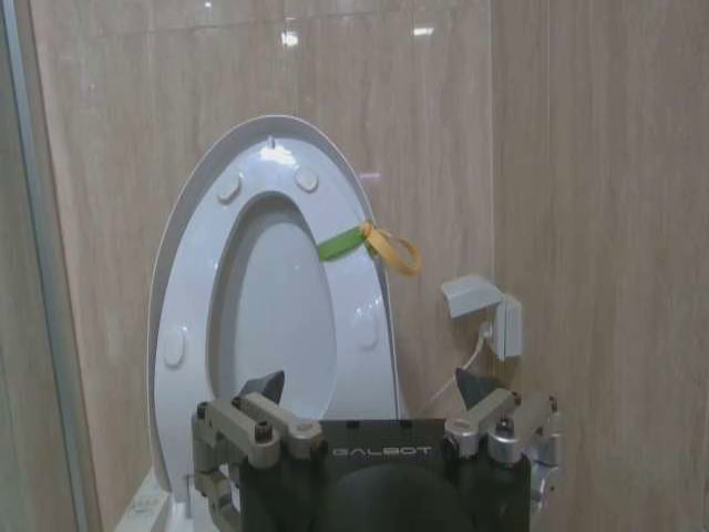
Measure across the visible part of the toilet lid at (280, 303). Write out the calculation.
Actual span ≈ 37.1 cm
Edges: (149, 314), (387, 295)
Span in pixels = √((387 - 149)² + (314 - 295)²) = 239 px
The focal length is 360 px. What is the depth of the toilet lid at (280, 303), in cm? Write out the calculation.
Depth = focal length · actual span / span in pixels = 360 · 37.1 / 239 = 55.9 cm
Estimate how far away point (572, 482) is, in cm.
61.0
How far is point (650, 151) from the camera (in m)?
0.431
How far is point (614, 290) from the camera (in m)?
0.495
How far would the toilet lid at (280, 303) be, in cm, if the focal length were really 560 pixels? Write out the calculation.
Depth = focal length · actual span / span in pixels = 560 · 37.1 / 239 = 86.9 cm
